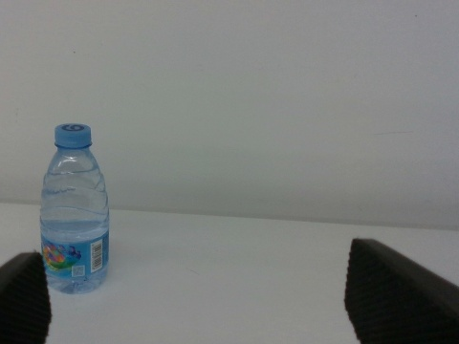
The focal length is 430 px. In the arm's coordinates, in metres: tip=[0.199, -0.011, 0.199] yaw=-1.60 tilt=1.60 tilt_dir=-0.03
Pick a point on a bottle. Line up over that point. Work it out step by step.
Bottle: pixel (75, 199)
Where the gripper would land: below the image
Offset right in the image ≈ -0.100 m
Offset up in the image ≈ 0.283 m
Image right, in the arm's axes = (cos(yaw), sin(yaw)) = (cos(-1.60), sin(-1.60)) = (-0.029, -1.000)
Image up, in the arm's axes = (-sin(yaw), cos(yaw)) = (1.000, -0.029)
Move = offset right · image right + offset up · image up = -0.100 · (-0.029, -1.000) + 0.283 · (1.000, -0.029) = (0.286, 0.092) m
Goal = tip + move = (0.199, -0.011) + (0.286, 0.092) = (0.485, 0.081) m
Distance to move = √(0.286² + 0.092²) = 0.300 m
Lined up before moving (within 0.02 m)? 0.300 ≥ 0.02, so no
